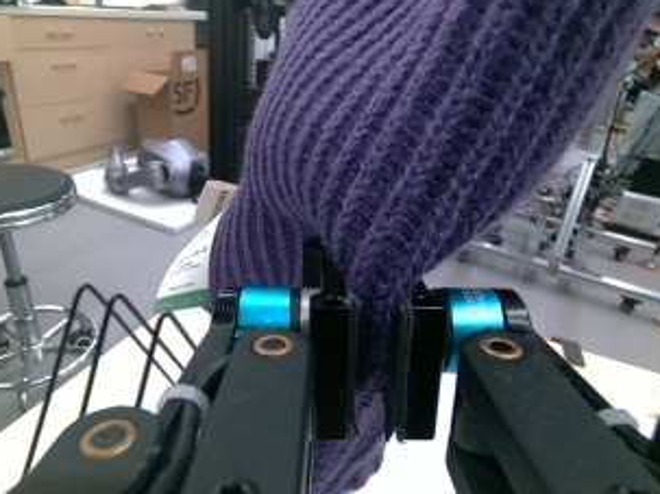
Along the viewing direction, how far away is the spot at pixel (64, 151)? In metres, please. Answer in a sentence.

Its depth is about 2.5 metres.

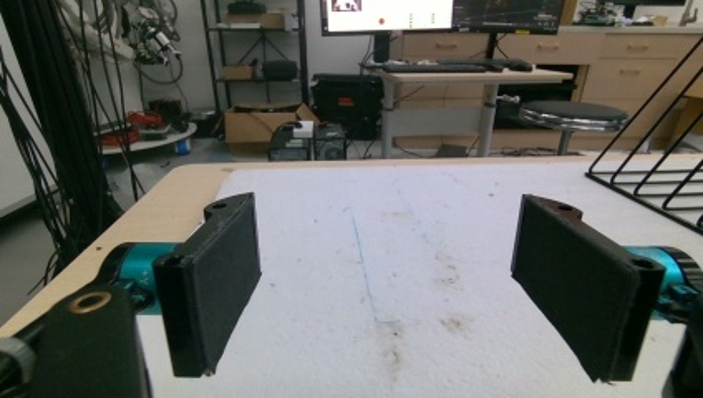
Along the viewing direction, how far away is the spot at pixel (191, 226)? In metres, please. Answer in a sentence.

Its depth is about 0.3 metres.

